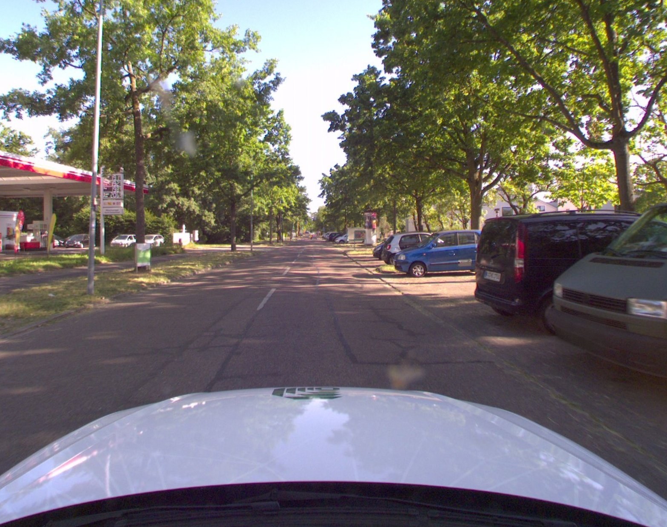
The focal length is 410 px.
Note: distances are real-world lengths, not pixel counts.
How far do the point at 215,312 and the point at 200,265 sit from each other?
12747mm

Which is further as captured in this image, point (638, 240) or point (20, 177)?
point (20, 177)

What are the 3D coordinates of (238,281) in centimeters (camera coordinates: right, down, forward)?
(-327, 59, 1374)

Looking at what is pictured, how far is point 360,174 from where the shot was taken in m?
33.9

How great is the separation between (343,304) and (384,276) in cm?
606

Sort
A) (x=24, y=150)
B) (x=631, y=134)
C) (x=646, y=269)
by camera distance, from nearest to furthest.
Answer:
1. (x=646, y=269)
2. (x=631, y=134)
3. (x=24, y=150)

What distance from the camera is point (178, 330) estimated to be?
22.2 feet

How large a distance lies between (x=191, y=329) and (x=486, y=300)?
16.4 ft

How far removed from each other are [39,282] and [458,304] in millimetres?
13495

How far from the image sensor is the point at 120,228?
4301 centimetres

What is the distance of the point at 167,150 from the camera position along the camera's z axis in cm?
2134

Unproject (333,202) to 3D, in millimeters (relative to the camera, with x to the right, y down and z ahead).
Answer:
(-275, -9616, 64381)

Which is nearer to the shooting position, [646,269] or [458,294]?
[646,269]

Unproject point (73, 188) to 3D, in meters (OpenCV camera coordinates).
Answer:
(-18.77, -5.32, 27.80)

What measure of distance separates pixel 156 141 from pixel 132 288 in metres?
7.90

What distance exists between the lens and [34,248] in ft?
90.8

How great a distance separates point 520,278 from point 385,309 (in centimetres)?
282

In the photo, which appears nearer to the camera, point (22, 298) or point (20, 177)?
point (22, 298)

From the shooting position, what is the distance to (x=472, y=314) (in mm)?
7981

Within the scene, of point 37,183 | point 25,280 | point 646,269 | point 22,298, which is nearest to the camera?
point 646,269

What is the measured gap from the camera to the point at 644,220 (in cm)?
516

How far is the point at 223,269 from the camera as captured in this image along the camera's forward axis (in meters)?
20.1

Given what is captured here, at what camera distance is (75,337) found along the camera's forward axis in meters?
6.74
